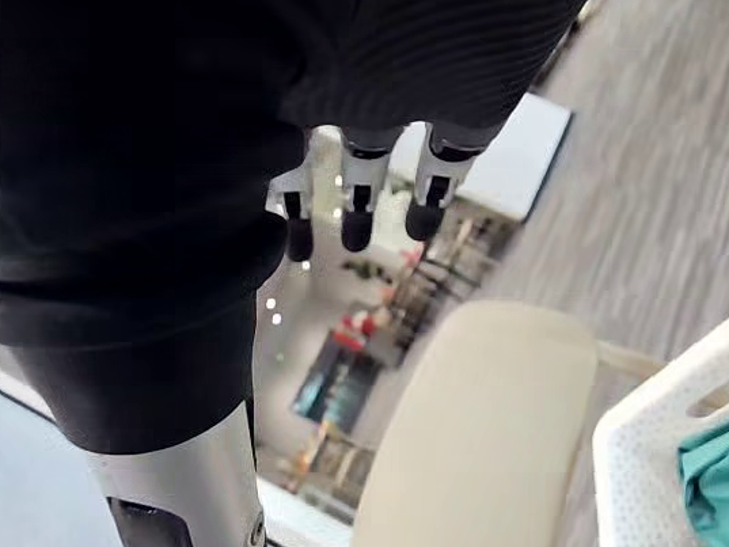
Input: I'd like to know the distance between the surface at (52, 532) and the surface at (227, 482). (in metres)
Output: 0.633 m.
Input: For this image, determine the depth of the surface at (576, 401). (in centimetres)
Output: 46.7 cm.
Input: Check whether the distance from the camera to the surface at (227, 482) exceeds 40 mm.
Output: Yep.
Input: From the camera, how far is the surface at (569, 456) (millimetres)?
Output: 450 mm.
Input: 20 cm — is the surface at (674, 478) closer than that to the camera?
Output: Nope.
